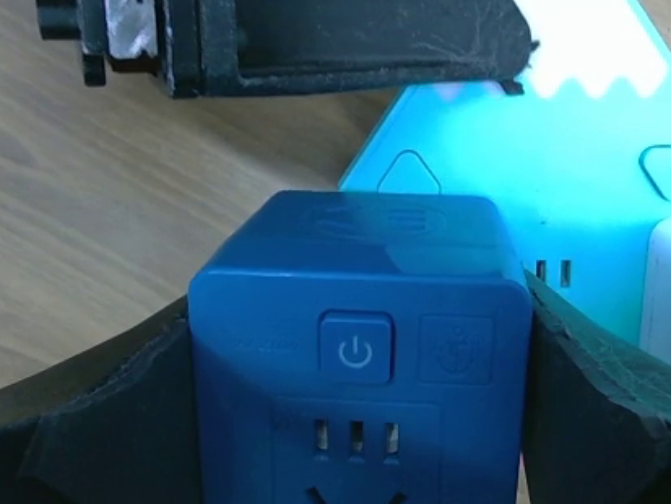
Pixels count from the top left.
After rotating the image 360 degrees, is the blue cube socket at (359, 381) on the left or right of the teal adapter at (585, 137)?
Answer: left
Suppose the photo is turned upside down. Does the blue cube socket at (359, 381) end up nearer the bottom than the teal adapter at (585, 137)?
Answer: no
Picture a shutter sliding up over the image from the bottom. Which gets covered first: the blue cube socket at (359, 381) or the teal adapter at (585, 137)?
Answer: the blue cube socket
Tapping the teal adapter at (585, 137) on its left side as the camera sees it: will that move the teal adapter at (585, 137) away from the blue cube socket at (359, 381)?
Answer: yes
